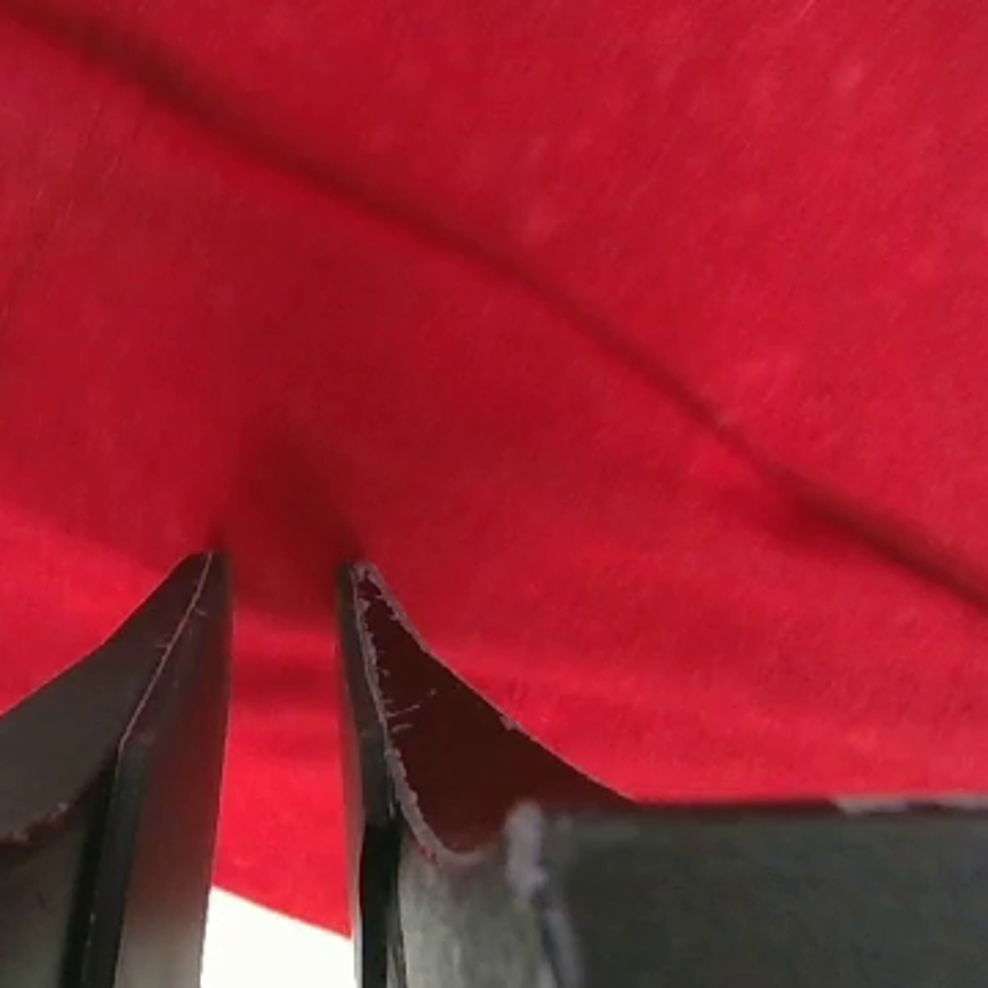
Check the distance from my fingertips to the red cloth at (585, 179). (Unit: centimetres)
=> 6.7
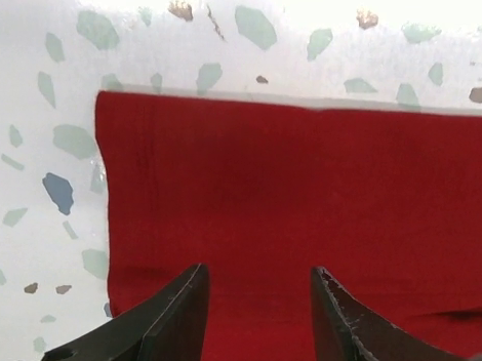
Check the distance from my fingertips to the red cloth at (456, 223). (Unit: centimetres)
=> 11.8
